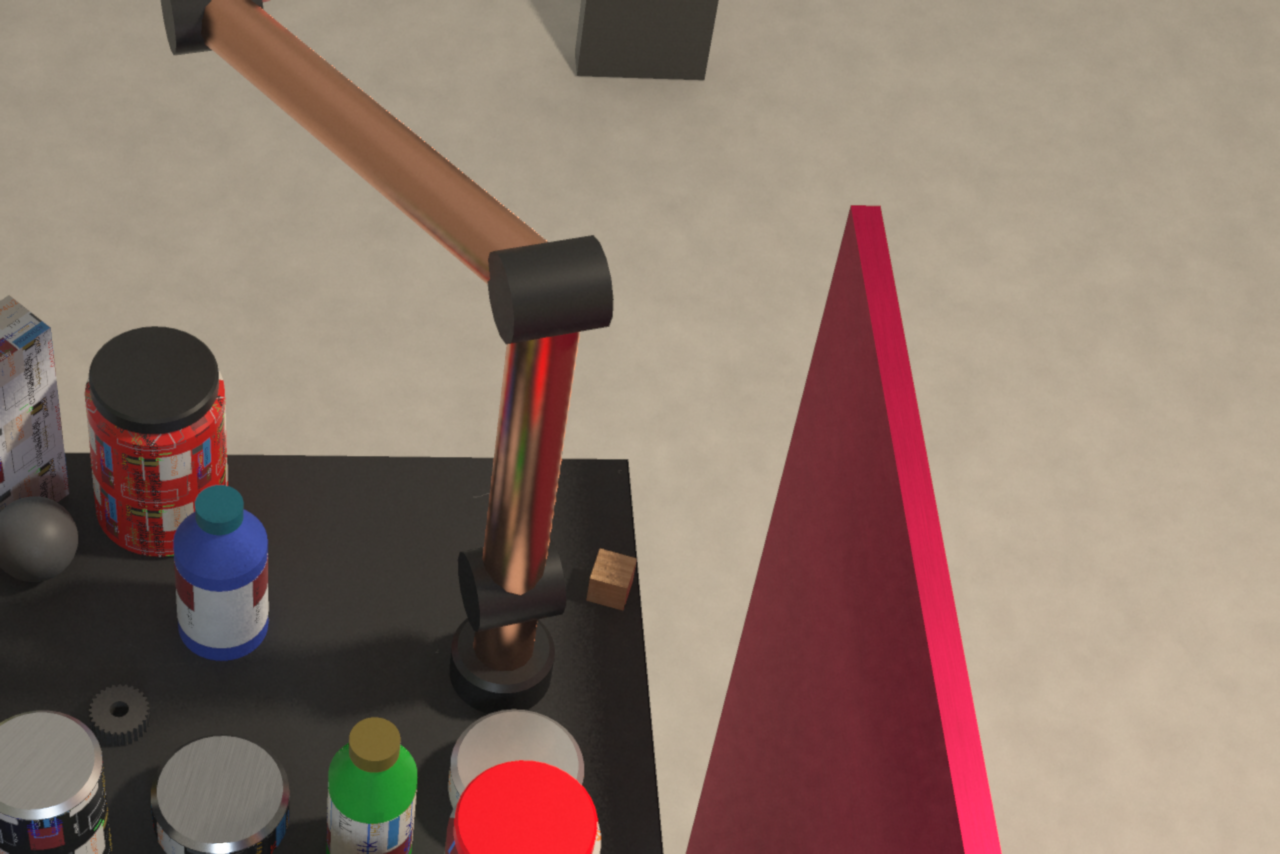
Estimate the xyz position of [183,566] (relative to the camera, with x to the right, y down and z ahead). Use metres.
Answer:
(-0.289, 0.088, 1.546)

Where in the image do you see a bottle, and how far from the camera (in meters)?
[221, 576], 1.543 meters

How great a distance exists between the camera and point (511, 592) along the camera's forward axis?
1523mm

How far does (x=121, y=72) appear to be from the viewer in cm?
298.2

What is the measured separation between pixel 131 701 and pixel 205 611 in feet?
0.244

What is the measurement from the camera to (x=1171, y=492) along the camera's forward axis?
9.010 feet

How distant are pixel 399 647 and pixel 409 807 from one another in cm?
18.4

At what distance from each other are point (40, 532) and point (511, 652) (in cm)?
31.9

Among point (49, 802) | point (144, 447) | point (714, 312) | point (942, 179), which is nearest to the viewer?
point (49, 802)

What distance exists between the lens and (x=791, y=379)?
9.151 feet

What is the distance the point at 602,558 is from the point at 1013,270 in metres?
1.384

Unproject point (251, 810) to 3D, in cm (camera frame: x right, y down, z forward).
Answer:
(-24.0, 23.6, 150.6)

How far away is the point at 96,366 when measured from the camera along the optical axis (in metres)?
1.571

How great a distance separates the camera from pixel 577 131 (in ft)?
9.862

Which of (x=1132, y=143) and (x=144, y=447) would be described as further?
(x=1132, y=143)

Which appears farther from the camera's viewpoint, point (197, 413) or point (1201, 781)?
point (1201, 781)

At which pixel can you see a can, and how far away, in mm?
[220, 798], 1509 mm

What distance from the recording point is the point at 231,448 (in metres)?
2.637

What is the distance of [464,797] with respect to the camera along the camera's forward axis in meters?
1.404
